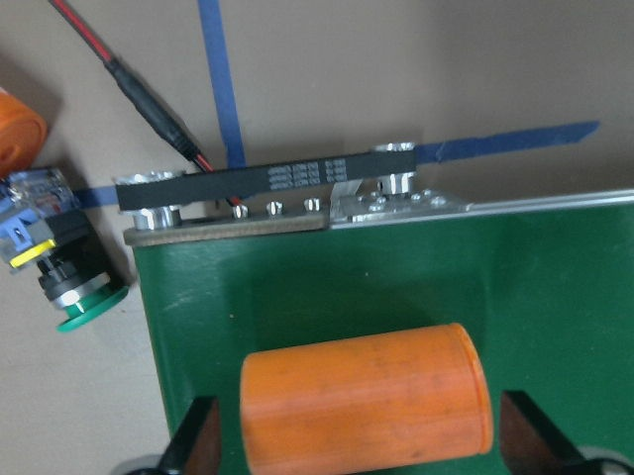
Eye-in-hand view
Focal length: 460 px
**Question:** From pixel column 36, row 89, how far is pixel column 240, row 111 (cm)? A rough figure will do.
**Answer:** 11 cm.

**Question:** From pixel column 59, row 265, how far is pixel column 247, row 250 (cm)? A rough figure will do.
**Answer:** 11 cm.

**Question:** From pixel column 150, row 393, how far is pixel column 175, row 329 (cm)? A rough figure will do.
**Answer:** 11 cm.

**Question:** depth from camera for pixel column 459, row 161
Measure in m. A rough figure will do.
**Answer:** 0.25 m.

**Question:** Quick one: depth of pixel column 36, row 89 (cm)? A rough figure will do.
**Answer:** 24 cm.

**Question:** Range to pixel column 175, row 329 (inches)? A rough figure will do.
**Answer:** 7 in.

